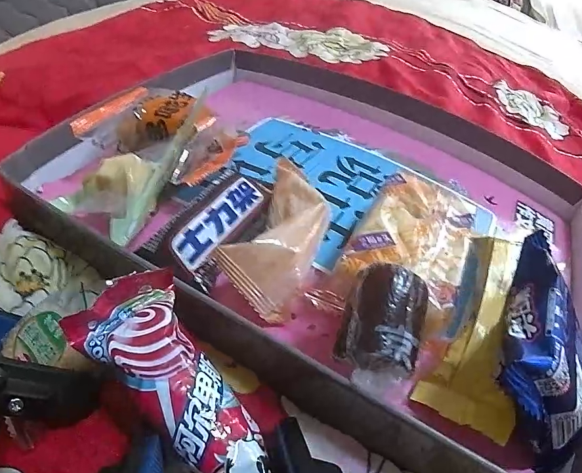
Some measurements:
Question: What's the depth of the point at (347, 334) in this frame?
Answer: approx. 11.2 cm

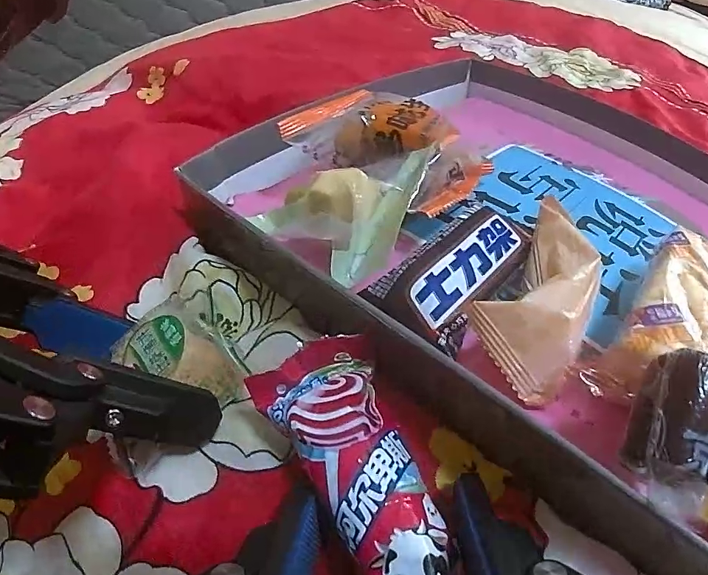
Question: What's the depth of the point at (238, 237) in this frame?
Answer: approx. 15.9 cm

